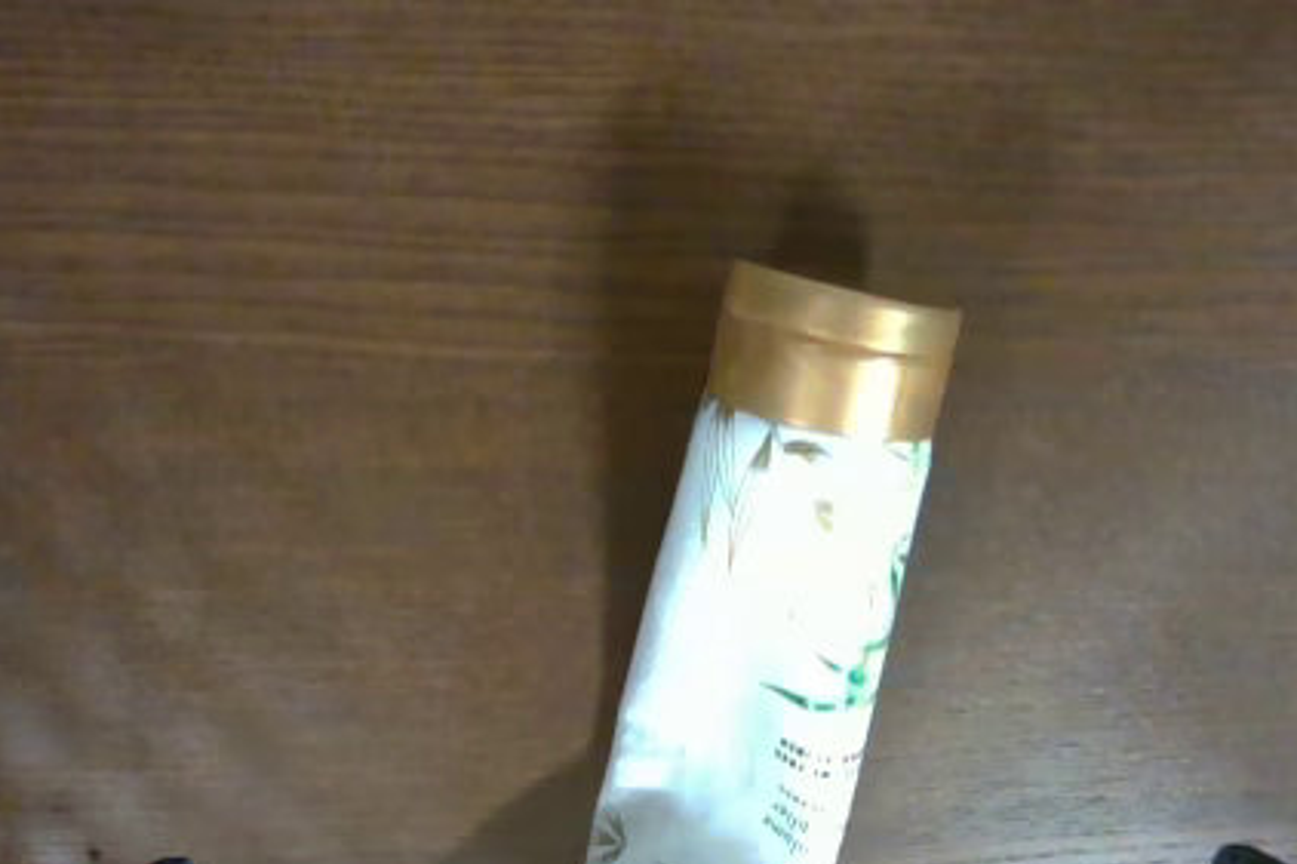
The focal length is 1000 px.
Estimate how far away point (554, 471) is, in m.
0.234
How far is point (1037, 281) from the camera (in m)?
0.228
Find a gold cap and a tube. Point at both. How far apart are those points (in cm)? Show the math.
Gold cap: at (828, 364), depth ≈ 18.3 cm
Tube: at (776, 594), depth ≈ 20.1 cm
Offset in the image plane ≈ 4.4 cm
Depth offset = 20.1 − 18.3 = 1.8 cm
Distance = √(offset in the image plane² + depth offset²) = √(4.4² + 1.8²) = 4.8 cm
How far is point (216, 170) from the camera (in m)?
0.211
